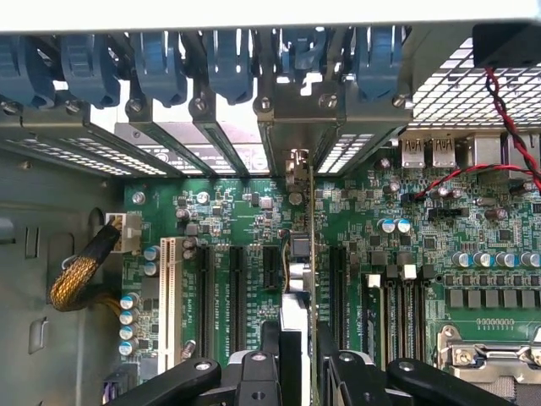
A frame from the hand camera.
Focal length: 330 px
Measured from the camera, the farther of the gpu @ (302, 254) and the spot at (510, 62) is the gpu @ (302, 254).
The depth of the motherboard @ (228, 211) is 8.3 inches.
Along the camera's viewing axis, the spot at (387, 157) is 8.1 inches out.
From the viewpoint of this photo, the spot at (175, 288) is 7.8 inches away.
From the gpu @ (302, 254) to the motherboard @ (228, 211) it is 2.8 inches.
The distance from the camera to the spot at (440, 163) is 7.6 inches.
